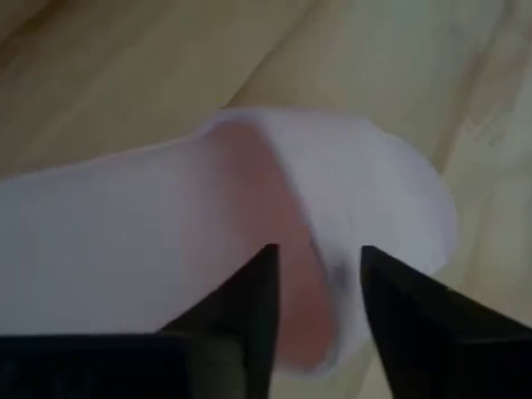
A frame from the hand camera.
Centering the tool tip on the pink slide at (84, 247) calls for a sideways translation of 8.4 cm left.
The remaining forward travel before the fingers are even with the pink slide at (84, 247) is 1.8 cm.
